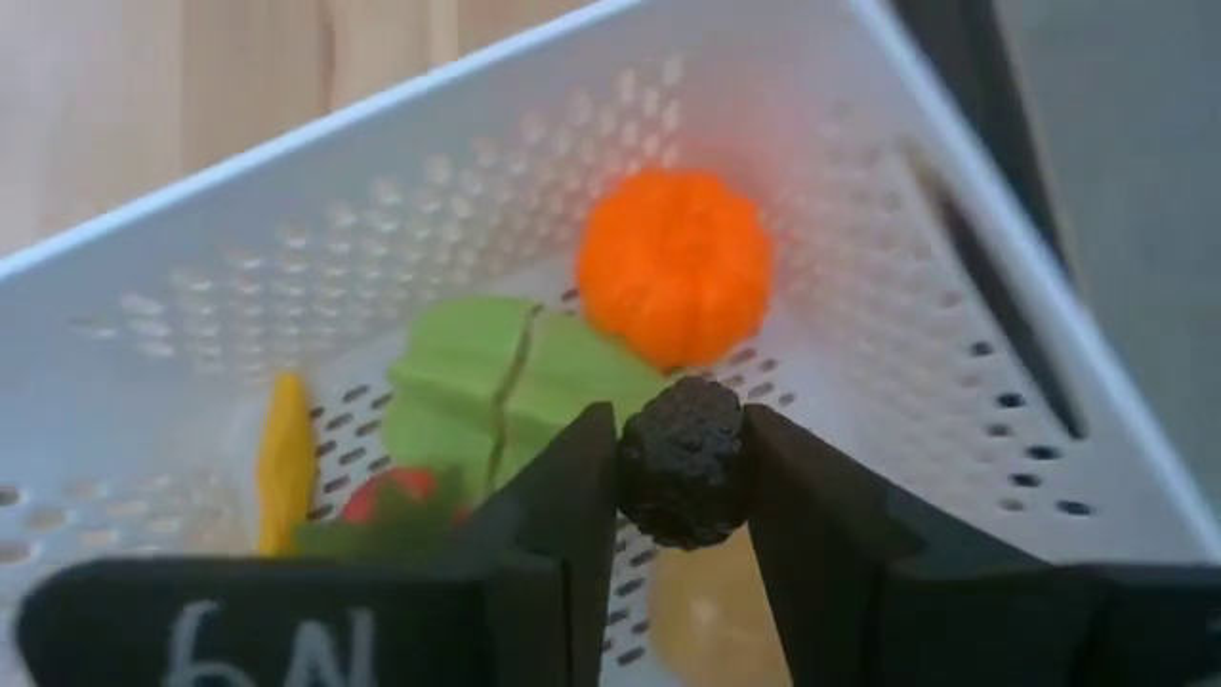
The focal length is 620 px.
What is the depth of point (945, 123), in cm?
10.7
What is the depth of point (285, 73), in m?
0.21
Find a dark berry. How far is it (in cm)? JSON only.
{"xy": [683, 466], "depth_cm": 9.4}
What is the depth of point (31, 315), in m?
0.11
